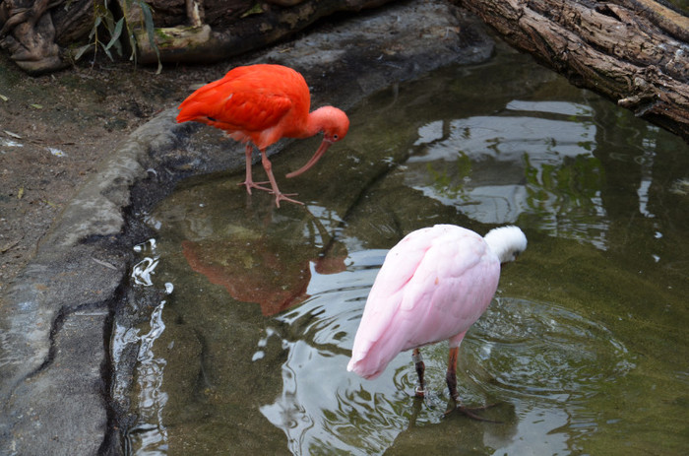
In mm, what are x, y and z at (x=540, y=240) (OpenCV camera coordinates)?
(1060, 69, 3889)

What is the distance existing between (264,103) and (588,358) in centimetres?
225

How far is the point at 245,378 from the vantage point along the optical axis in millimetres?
2926

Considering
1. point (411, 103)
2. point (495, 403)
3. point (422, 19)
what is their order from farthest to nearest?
point (422, 19) → point (411, 103) → point (495, 403)

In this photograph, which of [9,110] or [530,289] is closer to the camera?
[530,289]

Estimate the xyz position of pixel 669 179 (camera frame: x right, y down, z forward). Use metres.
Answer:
(2.00, -0.30, 4.42)

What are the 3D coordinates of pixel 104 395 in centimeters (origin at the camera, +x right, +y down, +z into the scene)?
(-89, 62, 268)

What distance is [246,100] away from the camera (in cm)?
415

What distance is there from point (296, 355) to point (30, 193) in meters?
1.91

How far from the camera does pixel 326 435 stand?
2.66 meters

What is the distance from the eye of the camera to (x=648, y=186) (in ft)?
14.3

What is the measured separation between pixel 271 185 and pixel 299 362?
1.70 metres

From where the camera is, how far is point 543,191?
4.34 metres

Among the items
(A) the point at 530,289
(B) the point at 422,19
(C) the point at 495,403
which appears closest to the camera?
(C) the point at 495,403

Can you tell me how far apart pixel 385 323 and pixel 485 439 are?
24.2 inches

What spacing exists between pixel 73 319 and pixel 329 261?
130 centimetres

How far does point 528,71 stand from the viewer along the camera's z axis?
19.5 feet

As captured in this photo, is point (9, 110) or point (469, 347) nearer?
point (469, 347)

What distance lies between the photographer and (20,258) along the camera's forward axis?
344 centimetres

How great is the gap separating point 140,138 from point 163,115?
34 cm

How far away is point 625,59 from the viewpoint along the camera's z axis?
3.58m

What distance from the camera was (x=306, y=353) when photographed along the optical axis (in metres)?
3.07
